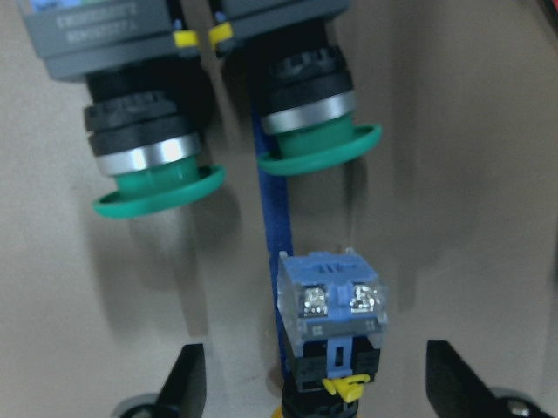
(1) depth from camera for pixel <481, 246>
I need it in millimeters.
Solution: 173 mm
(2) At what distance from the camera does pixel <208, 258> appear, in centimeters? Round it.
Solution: 15 cm
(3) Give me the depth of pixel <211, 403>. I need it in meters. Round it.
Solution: 0.17 m
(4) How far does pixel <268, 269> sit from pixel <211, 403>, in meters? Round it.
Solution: 0.07 m
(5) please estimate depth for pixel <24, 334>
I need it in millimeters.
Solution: 146 mm
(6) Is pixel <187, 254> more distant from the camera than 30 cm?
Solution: nope
